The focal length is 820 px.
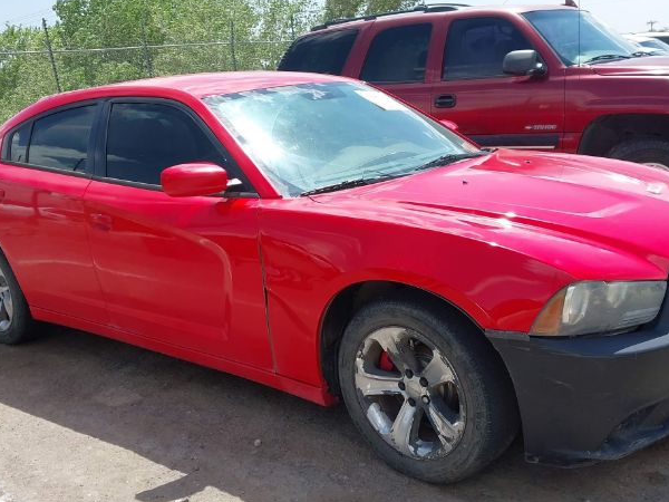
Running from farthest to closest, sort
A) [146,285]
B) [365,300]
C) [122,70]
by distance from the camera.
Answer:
[122,70] > [146,285] > [365,300]

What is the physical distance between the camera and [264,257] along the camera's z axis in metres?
3.58

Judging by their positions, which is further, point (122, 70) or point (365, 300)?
point (122, 70)

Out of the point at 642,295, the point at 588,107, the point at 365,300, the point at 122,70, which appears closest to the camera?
the point at 642,295

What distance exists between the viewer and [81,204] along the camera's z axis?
4443 millimetres

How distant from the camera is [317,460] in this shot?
3598 mm

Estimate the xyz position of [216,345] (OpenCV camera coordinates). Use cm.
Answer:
(-57, 46, 395)

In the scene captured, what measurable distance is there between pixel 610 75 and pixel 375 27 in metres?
2.38

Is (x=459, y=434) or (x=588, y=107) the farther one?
(x=588, y=107)

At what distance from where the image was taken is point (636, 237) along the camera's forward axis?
3008 mm

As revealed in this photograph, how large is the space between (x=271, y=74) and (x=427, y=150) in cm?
102

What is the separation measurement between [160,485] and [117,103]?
2136mm

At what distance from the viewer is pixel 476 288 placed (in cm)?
291

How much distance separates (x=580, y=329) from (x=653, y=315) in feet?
0.96

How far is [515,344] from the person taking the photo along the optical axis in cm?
285

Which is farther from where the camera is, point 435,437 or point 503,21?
point 503,21

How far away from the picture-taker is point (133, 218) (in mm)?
4152

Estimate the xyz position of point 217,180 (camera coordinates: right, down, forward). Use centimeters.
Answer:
(-51, -31, 362)

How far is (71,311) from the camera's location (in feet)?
15.8

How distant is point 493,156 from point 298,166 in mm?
1128

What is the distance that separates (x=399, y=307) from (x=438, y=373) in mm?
296

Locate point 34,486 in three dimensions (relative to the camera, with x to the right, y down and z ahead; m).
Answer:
(-1.32, 1.03, 3.58)

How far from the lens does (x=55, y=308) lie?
494 cm
